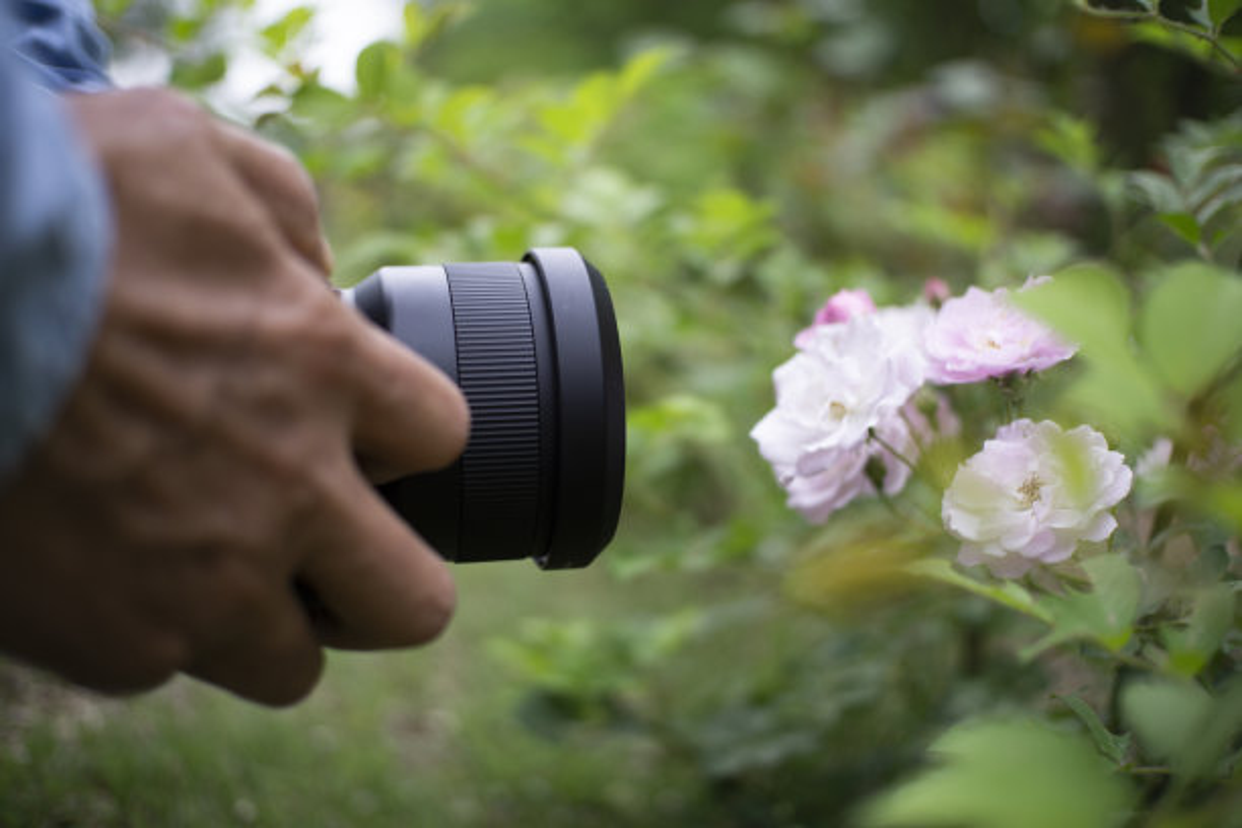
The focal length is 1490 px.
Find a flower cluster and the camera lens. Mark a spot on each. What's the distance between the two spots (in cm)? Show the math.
Flower cluster: pixel (885, 425), depth: about 39.9 cm
Camera lens: pixel (514, 402), depth: about 37.9 cm
Difference across the image: about 9.8 cm
Depth difference = 39.9 - 37.9 = 2.0 cm
Distance = sqrt(difference across the image^2 + depth difference^2) = sqrt(9.8^2 + 2.0^2) = 10.0 cm
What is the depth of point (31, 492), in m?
0.283
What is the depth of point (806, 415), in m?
0.389
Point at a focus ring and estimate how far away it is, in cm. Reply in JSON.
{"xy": [496, 408], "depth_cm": 37.8}
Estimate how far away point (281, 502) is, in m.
0.304
